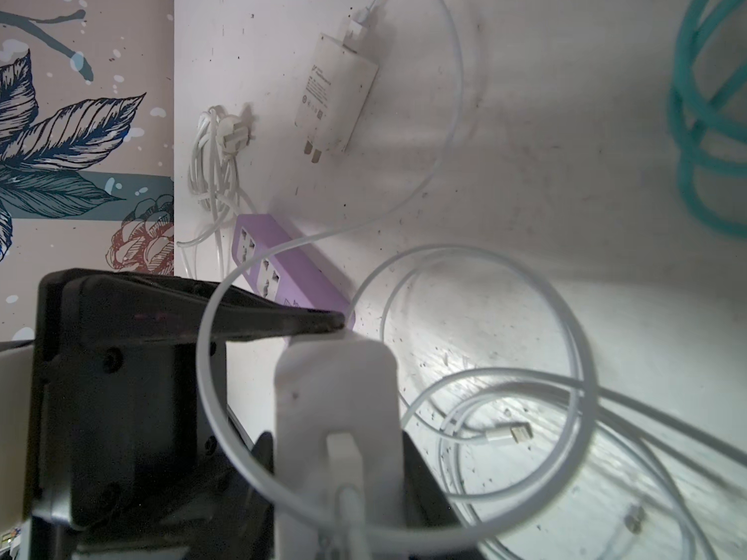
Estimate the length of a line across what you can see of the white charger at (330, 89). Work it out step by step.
Actual size: about 4.3 cm
Opposite edges: (306, 80), (363, 103)
Apparent size = sqrt((363 - 306)^2 + (103 - 80)^2) = 61 px
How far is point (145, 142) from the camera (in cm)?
64.9
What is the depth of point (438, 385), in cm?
19.1
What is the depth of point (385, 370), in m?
0.075
